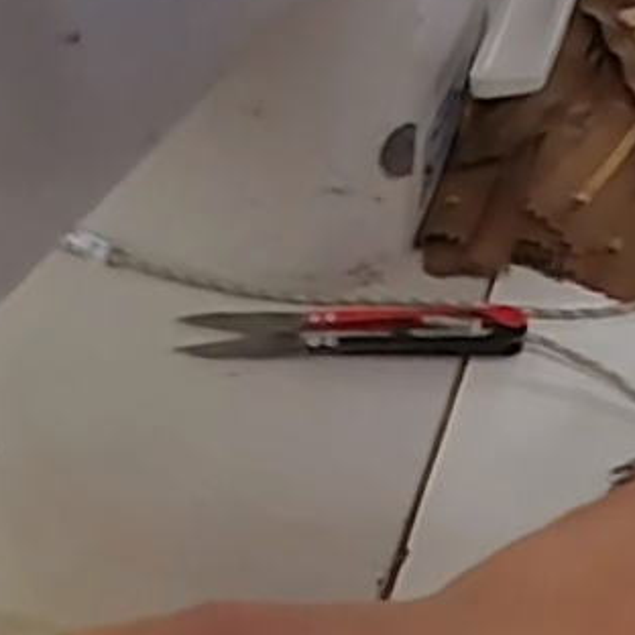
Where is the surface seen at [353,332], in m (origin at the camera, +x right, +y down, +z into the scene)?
(0.011, 0.005, 0.390)

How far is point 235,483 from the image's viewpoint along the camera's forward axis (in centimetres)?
35.4

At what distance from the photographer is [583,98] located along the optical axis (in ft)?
1.541

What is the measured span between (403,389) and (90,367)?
0.096 m

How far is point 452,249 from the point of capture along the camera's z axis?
0.416 metres

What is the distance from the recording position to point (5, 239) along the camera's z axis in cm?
16.9

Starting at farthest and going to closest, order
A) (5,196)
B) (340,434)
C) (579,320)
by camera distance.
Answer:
1. (579,320)
2. (340,434)
3. (5,196)

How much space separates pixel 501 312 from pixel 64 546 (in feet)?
0.510

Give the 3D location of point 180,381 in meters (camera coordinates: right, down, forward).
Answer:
(-0.042, 0.020, 0.380)

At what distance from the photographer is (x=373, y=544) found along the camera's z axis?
33.6 cm

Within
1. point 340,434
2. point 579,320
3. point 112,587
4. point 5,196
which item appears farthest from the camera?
point 579,320

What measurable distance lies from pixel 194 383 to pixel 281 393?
0.089ft

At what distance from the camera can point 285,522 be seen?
1.127 ft

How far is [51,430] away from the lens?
36.1cm

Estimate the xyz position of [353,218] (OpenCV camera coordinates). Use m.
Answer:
(0.011, -0.031, 0.391)

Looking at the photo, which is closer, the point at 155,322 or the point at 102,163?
the point at 102,163

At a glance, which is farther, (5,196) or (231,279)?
(231,279)

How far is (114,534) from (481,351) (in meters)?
0.127

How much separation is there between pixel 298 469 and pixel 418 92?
0.392 ft

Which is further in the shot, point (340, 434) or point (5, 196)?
point (340, 434)

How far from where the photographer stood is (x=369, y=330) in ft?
1.286

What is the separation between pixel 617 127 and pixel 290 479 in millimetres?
198

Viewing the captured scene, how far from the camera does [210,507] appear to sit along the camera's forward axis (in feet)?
1.143
